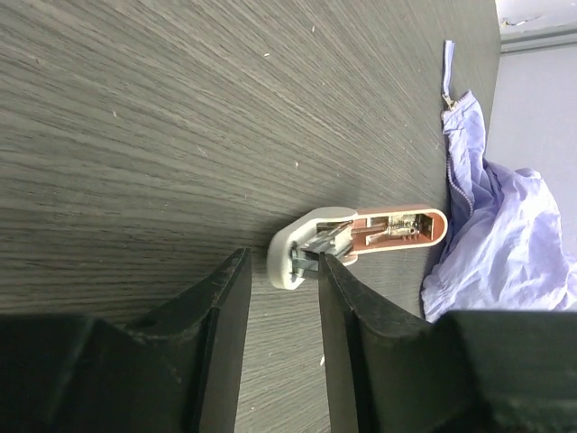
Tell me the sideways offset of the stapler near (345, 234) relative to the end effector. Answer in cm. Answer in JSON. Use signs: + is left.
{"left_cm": -3.1}

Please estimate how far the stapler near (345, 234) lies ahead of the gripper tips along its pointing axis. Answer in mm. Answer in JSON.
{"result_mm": 27}

